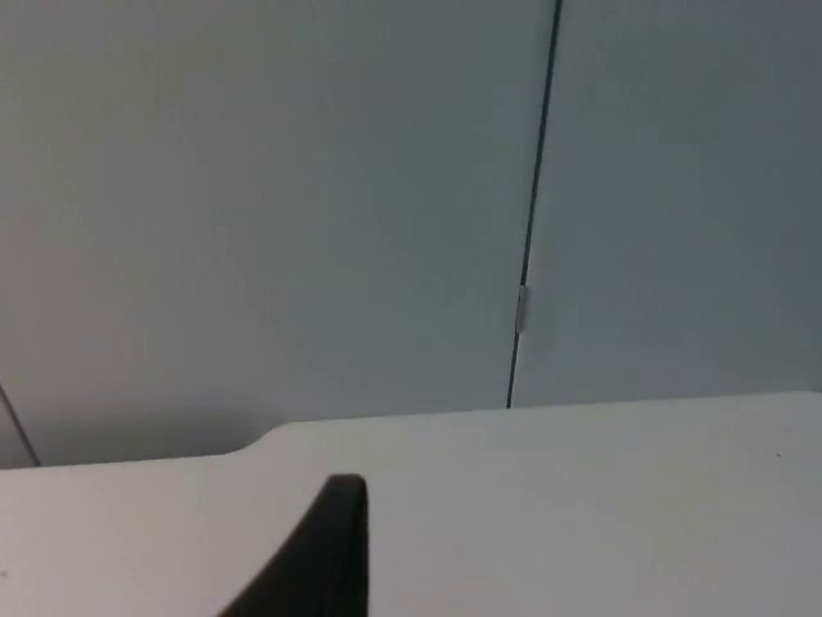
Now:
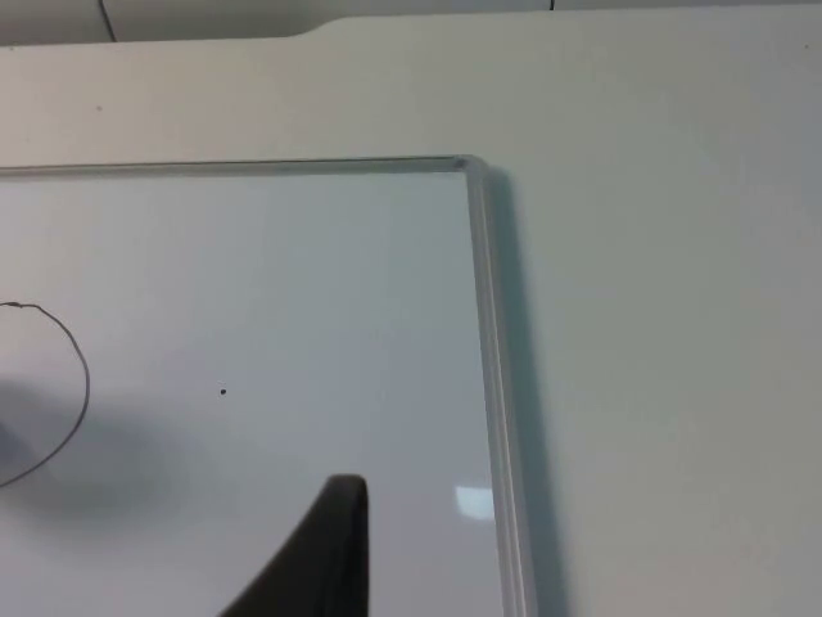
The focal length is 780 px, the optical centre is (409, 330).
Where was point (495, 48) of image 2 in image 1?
[452, 470]
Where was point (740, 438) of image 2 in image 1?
out of view
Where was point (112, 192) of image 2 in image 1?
out of view
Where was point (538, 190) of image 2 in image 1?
out of view
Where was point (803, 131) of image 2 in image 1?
[795, 598]
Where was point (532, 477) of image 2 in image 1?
out of view
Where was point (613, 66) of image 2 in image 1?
[580, 496]
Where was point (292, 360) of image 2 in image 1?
out of view
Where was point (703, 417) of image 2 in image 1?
out of view
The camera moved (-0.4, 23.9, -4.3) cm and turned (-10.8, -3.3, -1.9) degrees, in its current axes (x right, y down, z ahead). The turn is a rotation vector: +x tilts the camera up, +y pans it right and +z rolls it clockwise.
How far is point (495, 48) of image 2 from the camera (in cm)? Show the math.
Same point in image 1: (452, 470)
Lens distortion: small
Without the rotation = (452, 470) rotated by (10.8, 3.3, 1.9) degrees = (494, 324)
Shift in y = 324 - 48 = 276 px
Pixels from centre = 324 - 330 = -6 px
Depth = (focal length · move down - pixels from centre · move ahead) / shift = (780 · 23.9 - (-6) · (-4.3)) / 276 = (18642 - 25.8) / 276 = 18616.2 / 276 = 67.5 cm
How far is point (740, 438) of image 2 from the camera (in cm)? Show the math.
Same point in image 1: out of view, so can't triangulate
Depth ≈ 42.1 cm
